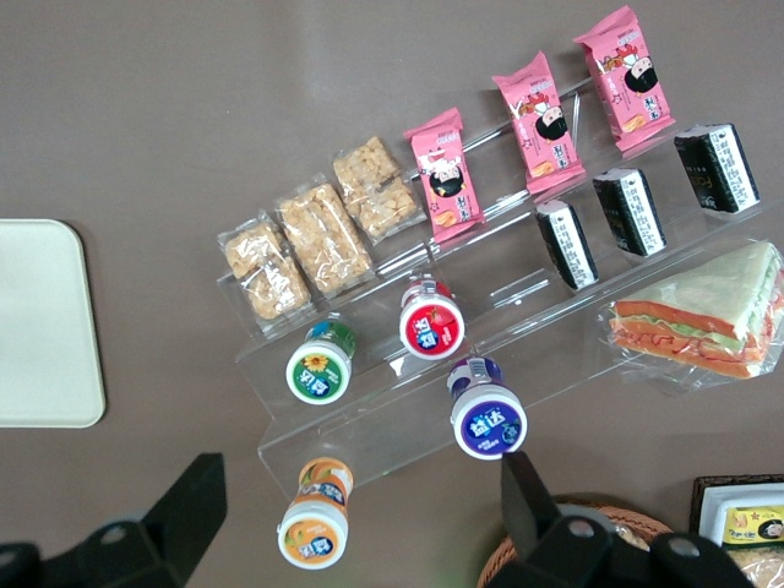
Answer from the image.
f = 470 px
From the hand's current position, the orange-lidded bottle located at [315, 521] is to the left.
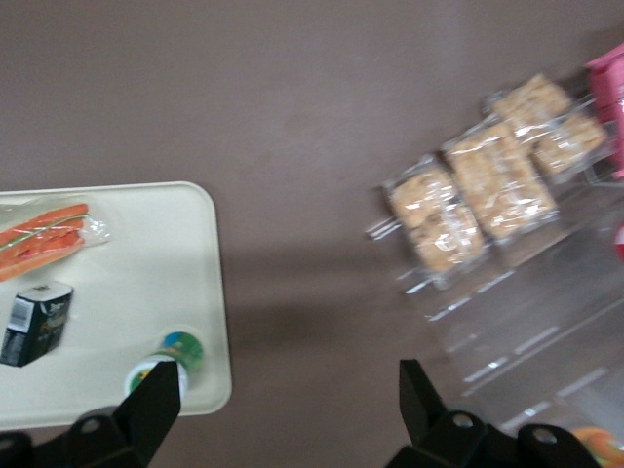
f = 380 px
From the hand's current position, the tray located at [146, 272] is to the left.
